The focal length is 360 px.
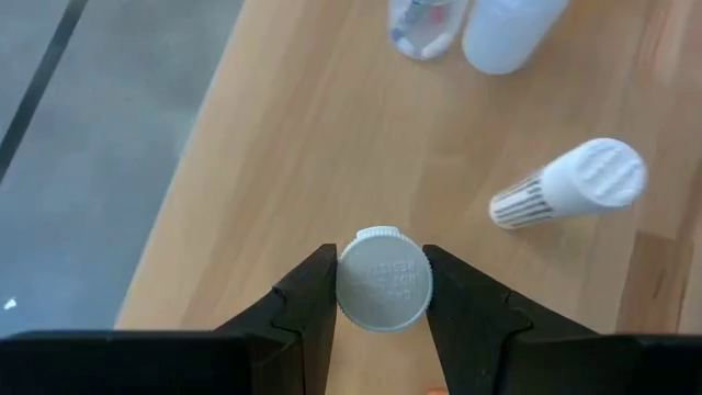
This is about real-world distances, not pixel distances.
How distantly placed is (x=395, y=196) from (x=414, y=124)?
0.117 feet

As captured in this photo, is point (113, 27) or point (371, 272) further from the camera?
point (113, 27)

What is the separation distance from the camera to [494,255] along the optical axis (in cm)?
15.5

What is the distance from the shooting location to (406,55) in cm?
17.3

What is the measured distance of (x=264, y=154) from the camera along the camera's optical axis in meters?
0.17

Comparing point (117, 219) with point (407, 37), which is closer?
point (407, 37)

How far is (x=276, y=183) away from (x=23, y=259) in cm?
159.9

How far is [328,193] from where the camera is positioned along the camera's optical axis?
0.17 m

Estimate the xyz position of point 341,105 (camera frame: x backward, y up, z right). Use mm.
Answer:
(-173, 46, -6)

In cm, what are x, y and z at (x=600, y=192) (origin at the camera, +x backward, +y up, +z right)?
(-8.7, 0.2, 6.1)

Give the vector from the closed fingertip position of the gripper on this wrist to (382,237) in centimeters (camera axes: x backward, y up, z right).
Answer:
(1.5, 0.9, -0.2)

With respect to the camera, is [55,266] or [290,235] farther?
[55,266]

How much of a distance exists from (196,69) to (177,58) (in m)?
0.10

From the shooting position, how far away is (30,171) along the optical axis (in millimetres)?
1317

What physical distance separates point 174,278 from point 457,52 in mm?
173

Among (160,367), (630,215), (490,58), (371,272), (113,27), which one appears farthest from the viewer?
(113,27)

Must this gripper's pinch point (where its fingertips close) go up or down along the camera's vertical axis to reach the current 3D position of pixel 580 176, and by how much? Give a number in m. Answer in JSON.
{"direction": "up", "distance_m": 0.025}

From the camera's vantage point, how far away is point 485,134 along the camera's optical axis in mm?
164

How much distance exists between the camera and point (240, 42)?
18.7cm

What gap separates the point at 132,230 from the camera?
1234 mm

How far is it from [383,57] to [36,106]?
174.4 cm

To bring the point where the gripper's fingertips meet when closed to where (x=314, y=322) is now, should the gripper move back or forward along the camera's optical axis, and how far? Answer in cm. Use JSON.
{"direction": "back", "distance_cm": 4.3}

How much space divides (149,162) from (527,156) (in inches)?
54.32

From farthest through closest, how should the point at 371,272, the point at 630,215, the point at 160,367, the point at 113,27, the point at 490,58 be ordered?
the point at 113,27
the point at 630,215
the point at 490,58
the point at 371,272
the point at 160,367

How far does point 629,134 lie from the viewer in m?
0.30

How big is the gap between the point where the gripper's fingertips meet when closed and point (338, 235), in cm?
5.6

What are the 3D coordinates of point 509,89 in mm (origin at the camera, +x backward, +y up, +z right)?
(-166, 52, 73)
